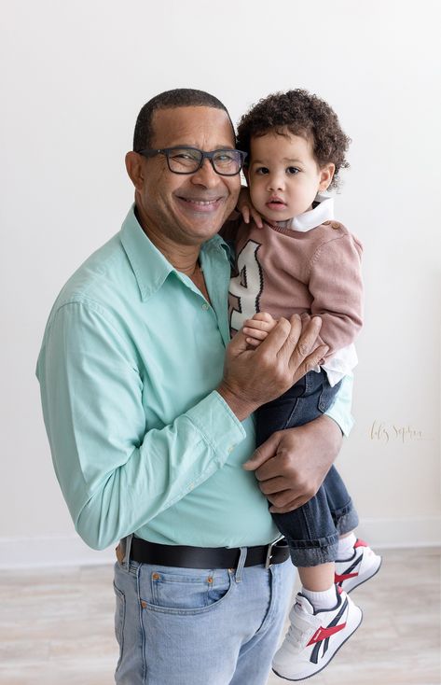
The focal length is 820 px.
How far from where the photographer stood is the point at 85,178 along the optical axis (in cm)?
321

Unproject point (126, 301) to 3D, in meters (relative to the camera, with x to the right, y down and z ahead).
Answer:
(-0.16, -0.07, 1.35)

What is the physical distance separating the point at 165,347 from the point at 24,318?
201cm

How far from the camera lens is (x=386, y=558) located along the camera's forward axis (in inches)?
140

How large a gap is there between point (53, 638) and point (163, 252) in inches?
77.2

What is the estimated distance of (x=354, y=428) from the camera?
3.52 metres

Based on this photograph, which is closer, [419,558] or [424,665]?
[424,665]

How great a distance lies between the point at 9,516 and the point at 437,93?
248 centimetres

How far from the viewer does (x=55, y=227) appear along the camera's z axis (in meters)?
3.23

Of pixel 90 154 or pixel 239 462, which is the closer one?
pixel 239 462

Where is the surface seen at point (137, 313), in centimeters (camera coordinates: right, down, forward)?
(-14, -5, 137)

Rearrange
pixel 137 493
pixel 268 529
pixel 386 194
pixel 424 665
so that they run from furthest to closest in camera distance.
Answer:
pixel 386 194
pixel 424 665
pixel 268 529
pixel 137 493

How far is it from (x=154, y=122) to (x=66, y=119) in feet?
6.12

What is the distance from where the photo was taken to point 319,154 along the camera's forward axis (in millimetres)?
1668

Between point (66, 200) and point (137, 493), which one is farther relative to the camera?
point (66, 200)

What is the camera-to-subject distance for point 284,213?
5.39 feet

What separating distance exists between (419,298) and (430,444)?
649mm

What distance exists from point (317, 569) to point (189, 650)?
0.34 m

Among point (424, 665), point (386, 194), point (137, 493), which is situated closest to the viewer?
point (137, 493)

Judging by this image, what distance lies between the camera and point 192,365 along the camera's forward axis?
142 cm

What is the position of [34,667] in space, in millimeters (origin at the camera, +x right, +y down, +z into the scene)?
(-626, 1097, 2768)

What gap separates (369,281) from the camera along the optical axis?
11.3 feet

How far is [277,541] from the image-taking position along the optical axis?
1.58 meters
